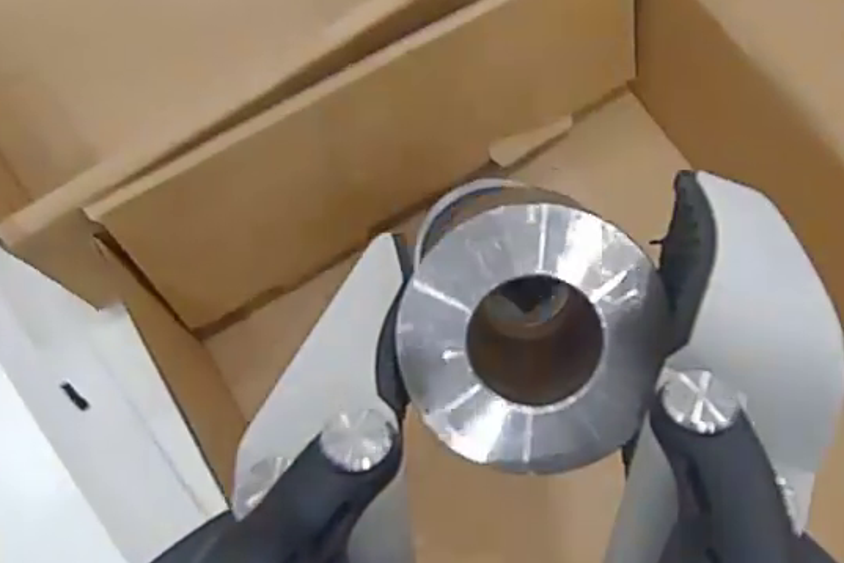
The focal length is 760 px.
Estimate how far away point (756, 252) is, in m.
0.102
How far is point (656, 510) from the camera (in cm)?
9.0
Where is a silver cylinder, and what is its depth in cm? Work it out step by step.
Location: (530, 331)
Endpoints: (493, 466), (569, 198)
Size in pixels = sqrt((569 - 493)^2 + (466 - 198)^2) = 279 px
Physical size: about 4.0 cm
Depth = focal length * physical size / size in pixels = 760 * 4.0 / 279 = 10.9 cm
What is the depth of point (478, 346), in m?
0.112
